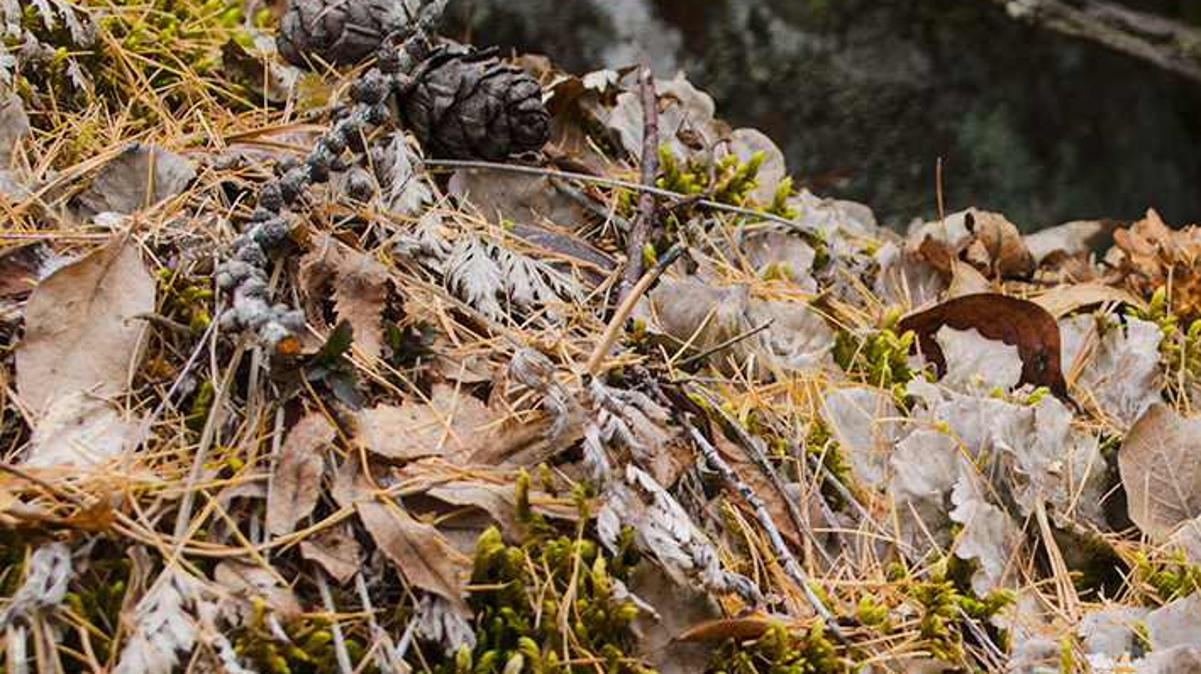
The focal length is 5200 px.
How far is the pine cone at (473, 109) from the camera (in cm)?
103.7
